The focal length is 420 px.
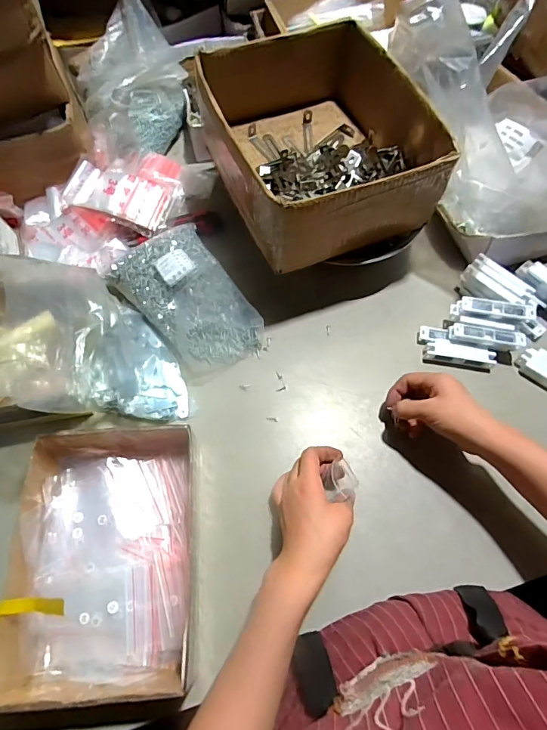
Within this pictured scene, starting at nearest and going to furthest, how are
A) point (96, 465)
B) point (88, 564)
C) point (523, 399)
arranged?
point (88, 564)
point (96, 465)
point (523, 399)

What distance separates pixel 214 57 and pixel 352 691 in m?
0.70

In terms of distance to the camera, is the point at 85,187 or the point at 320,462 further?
the point at 85,187

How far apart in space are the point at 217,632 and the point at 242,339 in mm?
354

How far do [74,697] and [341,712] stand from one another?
250 mm

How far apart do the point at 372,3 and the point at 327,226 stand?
585 mm

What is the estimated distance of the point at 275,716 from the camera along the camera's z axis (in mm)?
347

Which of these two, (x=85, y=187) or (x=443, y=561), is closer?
(x=443, y=561)

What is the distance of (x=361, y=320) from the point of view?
619mm

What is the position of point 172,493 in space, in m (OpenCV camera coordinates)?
(-0.117, 0.150, 0.488)

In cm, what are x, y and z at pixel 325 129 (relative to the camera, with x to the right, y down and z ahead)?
(8.3, -37.6, 67.1)

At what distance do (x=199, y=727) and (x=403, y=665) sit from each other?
18.5cm

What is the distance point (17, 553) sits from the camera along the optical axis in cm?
42.9

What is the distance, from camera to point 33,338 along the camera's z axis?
0.47 m

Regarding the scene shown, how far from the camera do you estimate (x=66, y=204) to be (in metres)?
0.67

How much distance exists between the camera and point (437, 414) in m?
0.47

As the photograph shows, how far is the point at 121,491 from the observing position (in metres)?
0.49

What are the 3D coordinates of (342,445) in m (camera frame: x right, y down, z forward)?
(0.089, 0.104, 0.543)

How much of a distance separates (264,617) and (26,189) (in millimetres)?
698

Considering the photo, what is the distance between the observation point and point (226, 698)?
1.147 ft

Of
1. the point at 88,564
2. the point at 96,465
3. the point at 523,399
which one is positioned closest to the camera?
the point at 88,564

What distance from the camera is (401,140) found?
59.9 centimetres
